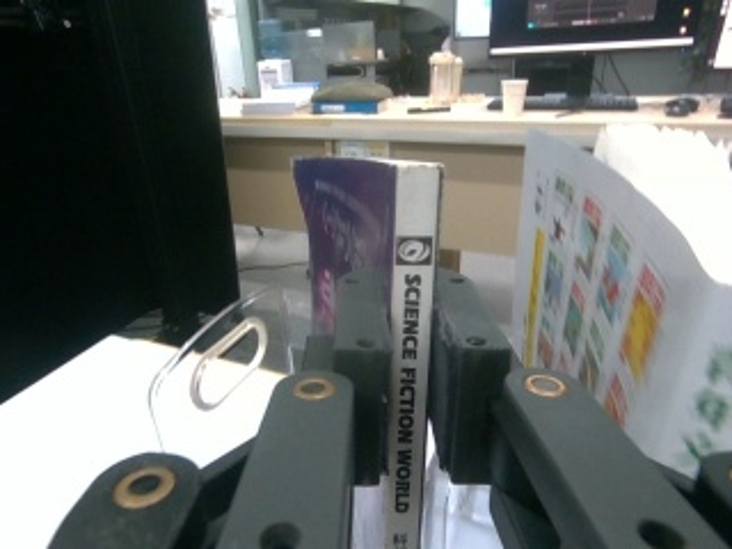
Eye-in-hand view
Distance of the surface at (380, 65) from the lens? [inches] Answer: 201
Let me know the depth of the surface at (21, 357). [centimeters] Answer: 131
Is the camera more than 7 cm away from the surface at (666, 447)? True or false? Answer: True.
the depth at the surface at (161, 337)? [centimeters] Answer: 169
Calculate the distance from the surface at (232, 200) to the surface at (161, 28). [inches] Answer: 28
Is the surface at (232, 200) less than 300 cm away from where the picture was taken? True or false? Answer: True.
